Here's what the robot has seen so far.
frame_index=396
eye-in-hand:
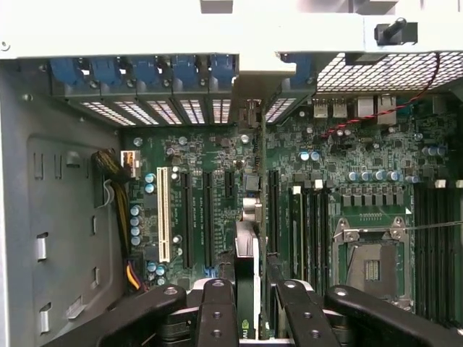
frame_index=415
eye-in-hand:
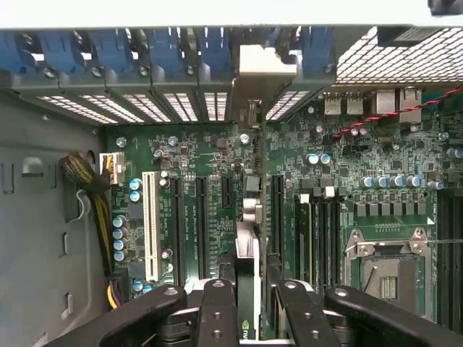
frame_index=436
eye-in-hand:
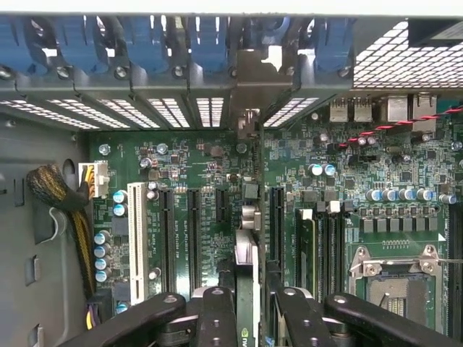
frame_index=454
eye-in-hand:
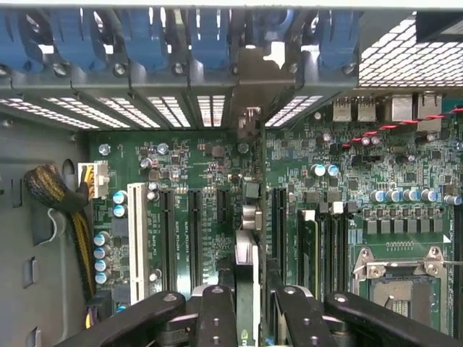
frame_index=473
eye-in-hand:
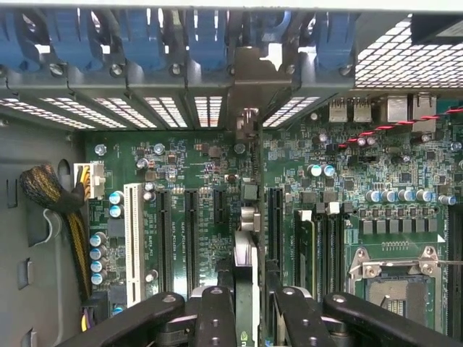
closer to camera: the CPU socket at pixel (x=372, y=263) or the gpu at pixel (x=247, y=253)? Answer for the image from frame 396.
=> gpu
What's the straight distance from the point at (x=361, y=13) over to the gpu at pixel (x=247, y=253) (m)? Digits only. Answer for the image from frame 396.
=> 0.267
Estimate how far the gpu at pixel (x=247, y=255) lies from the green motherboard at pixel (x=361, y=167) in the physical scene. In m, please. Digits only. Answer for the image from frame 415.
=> 0.153
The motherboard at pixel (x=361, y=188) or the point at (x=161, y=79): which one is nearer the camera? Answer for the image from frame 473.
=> point at (x=161, y=79)
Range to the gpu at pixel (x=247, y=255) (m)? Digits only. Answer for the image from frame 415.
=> 0.135
